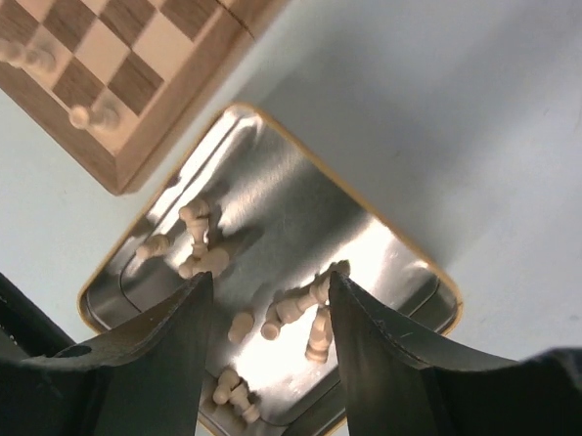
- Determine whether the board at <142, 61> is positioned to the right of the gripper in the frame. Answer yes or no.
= No.
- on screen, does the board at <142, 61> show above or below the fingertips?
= Above.
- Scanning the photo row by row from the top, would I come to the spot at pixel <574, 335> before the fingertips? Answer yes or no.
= No.
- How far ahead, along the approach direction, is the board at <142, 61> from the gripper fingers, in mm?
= 162
